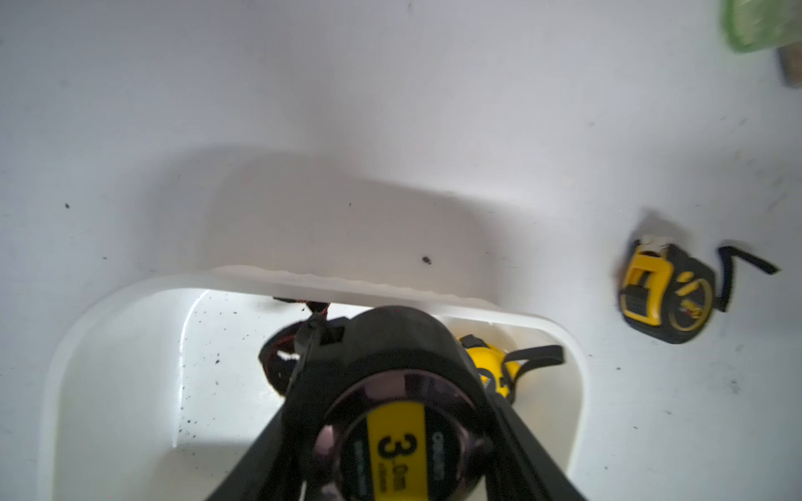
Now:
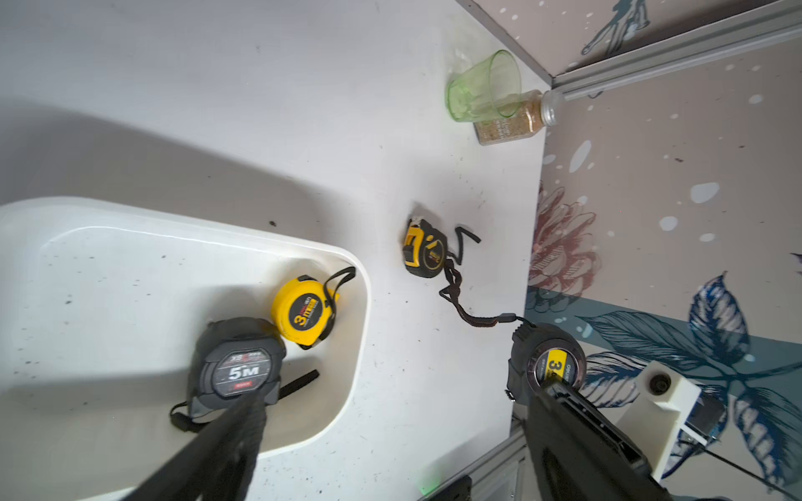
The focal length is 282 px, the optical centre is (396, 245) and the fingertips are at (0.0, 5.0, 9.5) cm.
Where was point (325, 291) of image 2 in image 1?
[502, 367]
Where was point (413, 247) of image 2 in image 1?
[648, 291]
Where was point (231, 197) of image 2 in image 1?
[376, 230]
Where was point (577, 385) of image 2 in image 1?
out of view
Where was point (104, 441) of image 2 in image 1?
out of view
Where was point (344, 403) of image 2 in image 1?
out of view
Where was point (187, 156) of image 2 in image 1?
[327, 181]
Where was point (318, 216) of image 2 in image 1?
[488, 245]
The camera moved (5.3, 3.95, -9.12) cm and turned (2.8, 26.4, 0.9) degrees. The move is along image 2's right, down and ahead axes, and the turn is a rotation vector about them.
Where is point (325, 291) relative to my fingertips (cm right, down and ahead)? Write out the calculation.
Same point in image 1: (502, 367)
Lens distortion: small
Corrected for the turn = (502, 367) rotated by (-2.8, -26.4, -0.9) degrees = (370, 375)
Parallax in y = 375 - 291 = 84 px
Pixels from centre = 375 - 245 = 130 px
Depth = (focal length * move down - pixels from centre * move ahead) / parallax = (282 * 3.95 - 130 * (-9.12)) / 84 = (1113.9 - (-1185.6)) / 84 = 2299.5 / 84 = 27.4 cm
Right of the camera ≈ -7.0 cm
Down from the camera ≈ 4.2 cm
From the fingertips = (right, down, depth) - fingertips = (-7.0, 4.2, 27.4) - (0.0, 5.0, 9.5) = (-7.0, -0.8, 17.9) cm
If I closed now, would that point be between the fingertips? no
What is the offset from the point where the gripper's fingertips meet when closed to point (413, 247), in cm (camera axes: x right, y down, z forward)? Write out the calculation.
Same point in image 1: (648, 291)
Lens distortion: small
Corrected for the turn = (648, 291) rotated by (-2.8, -26.4, -0.9) degrees = (475, 291)
Parallax in x = 475 - 413 = 62 px
Pixels from centre = 475 - 396 = 79 px
Depth = (focal length * move right - pixels from centre * move ahead) / parallax = (282 * 5.3 - 79 * (-9.12)) / 62 = (1494.6 - (-720.48)) / 62 = 2215.08 / 62 = 35.7 cm
Right of the camera = (x - centre x) * depth / focal length = (413 - 396) * 35.7 / 282 = 2.2 cm
Down from the camera = (y - centre y) * depth / focal length = (247 - 245) * 35.7 / 282 = 0.3 cm
From the fingertips = (right, down, depth) - fingertips = (2.2, 0.3, 35.7) - (0.0, 5.0, 9.5) = (2.2, -4.7, 26.2) cm
If I closed now, would that point be between the fingertips? no
